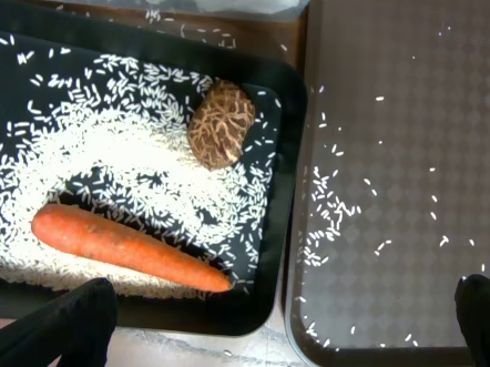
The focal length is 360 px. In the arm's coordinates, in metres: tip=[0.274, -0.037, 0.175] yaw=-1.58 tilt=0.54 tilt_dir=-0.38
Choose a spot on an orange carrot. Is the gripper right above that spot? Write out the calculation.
Orange carrot: pixel (69, 228)
Where the gripper would land: (235, 223)
Error right in the image ~ -0.107 m
Error up in the image ~ 0.001 m
Image right, in the arm's axes = (cos(yaw), sin(yaw)) = (cos(-1.58), sin(-1.58)) = (-0.009, -1.000)
Image up, in the arm's axes = (-sin(yaw), cos(yaw)) = (1.000, -0.009)
Move = error right * image right + error up * image up = -0.107 * (-0.009, -1.000) + 0.001 * (1.000, -0.009) = (0.002, 0.107) m
New position = tip + move = (0.274, -0.037) + (0.002, 0.107) = (0.276, 0.070) m
Distance to move = sqrt(0.002**2 + 0.107**2) = 0.107 m
Lined up (within 0.02 m)? 0.107 >= 0.02, so no
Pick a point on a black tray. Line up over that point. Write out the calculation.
Black tray: pixel (230, 315)
Where the gripper would land: (235, 223)
Error right in the image ~ -0.003 m
Error up in the image ~ -0.066 m
Image right, in the arm's axes = (cos(yaw), sin(yaw)) = (cos(-1.58), sin(-1.58)) = (-0.009, -1.000)
Image up, in the arm's axes = (-sin(yaw), cos(yaw)) = (1.000, -0.009)
Move = error right * image right + error up * image up = -0.003 * (-0.009, -1.000) + (-0.066) * (1.000, -0.009) = (-0.066, 0.004) m
New position = tip + move = (0.274, -0.037) + (-0.066, 0.004) = (0.208, -0.033) m
Distance to move = sqrt((-0.066)**2 + 0.004**2) = 0.066 m
Lined up already (within 0.02 m)? 0.066 >= 0.02, so no
